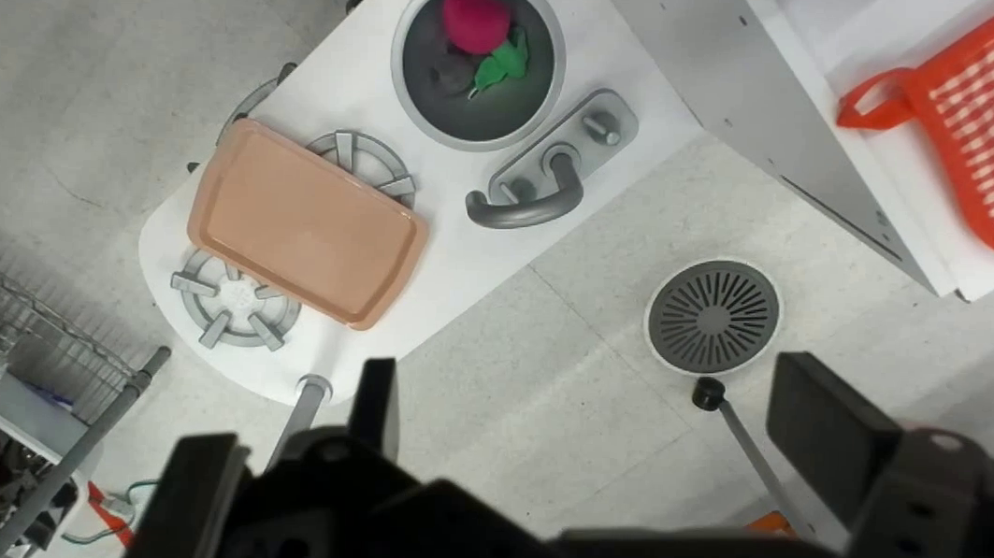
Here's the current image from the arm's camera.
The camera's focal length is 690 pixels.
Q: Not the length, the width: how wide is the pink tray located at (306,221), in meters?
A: ~0.148 m
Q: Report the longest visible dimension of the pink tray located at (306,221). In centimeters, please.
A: ~22.8 cm
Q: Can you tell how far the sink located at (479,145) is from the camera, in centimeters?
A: ~66.8 cm
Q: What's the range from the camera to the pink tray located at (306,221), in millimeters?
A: ~688 mm
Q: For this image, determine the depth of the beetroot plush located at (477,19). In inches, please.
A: ~24.4 in
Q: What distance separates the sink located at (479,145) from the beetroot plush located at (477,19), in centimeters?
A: ~11.3 cm
